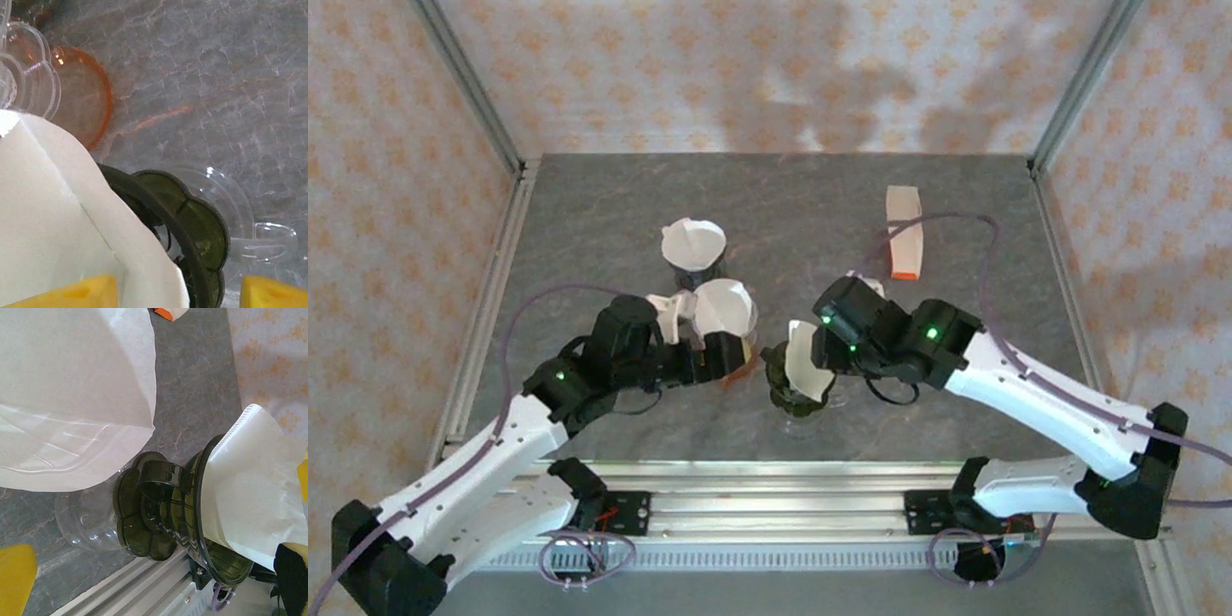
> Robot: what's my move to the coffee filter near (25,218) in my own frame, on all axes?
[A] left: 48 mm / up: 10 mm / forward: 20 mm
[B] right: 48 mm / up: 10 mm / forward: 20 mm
[A] left: 48 mm / up: 10 mm / forward: 20 mm
